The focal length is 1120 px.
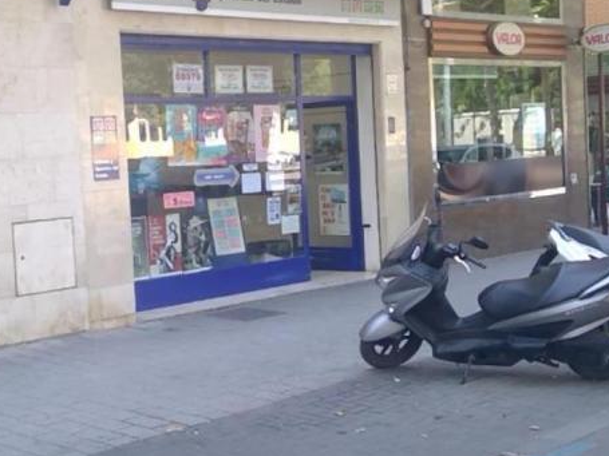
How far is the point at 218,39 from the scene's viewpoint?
12302 millimetres

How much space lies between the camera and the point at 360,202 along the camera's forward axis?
14493mm

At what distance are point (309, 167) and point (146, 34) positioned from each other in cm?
390

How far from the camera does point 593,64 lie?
89.3 feet

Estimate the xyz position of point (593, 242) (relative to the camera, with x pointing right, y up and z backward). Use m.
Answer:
(2.13, -0.11, -8.43)

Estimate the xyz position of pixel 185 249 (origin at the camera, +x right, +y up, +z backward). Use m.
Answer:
(-1.32, -0.24, -12.34)

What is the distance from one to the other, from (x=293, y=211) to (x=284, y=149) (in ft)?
2.56

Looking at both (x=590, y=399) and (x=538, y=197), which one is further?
(x=538, y=197)

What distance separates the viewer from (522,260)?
15.5 m

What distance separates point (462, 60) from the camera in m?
15.5

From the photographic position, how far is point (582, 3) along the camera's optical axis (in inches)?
697

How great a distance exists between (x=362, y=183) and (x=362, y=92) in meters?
1.16

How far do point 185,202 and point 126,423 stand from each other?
505cm

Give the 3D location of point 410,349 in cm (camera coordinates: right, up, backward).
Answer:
(83, -96, -889)

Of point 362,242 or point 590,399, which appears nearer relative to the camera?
point 590,399

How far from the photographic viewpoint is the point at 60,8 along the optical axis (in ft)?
34.3

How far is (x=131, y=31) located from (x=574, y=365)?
5623mm

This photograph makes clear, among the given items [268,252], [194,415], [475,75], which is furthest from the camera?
[475,75]

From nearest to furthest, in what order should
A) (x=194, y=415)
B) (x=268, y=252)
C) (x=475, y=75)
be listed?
(x=194, y=415), (x=268, y=252), (x=475, y=75)

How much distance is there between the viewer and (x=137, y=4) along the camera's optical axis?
1117 centimetres

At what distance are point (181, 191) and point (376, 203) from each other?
3.07m

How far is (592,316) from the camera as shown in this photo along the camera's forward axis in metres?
7.95

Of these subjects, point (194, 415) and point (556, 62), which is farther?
point (556, 62)
